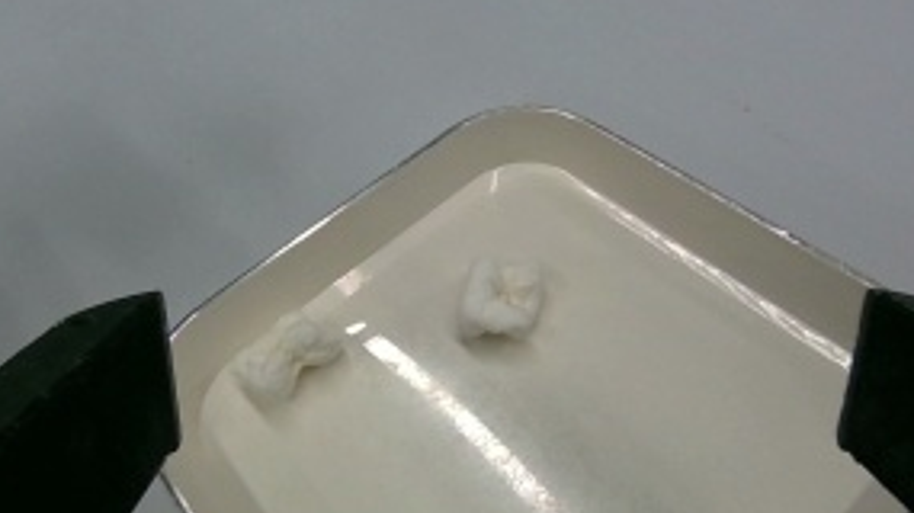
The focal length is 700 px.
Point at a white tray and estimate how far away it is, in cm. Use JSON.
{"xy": [582, 485], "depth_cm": 15.6}
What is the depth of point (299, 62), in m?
0.280
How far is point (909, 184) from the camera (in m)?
0.195
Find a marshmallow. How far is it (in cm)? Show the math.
Pixel: (501, 296)
Edge pixels: (463, 299), (540, 299)
Apparent size = 540 - 463 = 77 px
Physical size: about 2.0 cm
Distance from the camera = focal length * physical size / apparent size = 700 * 2.0 / 77 = 18.2 cm
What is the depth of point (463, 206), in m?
0.214
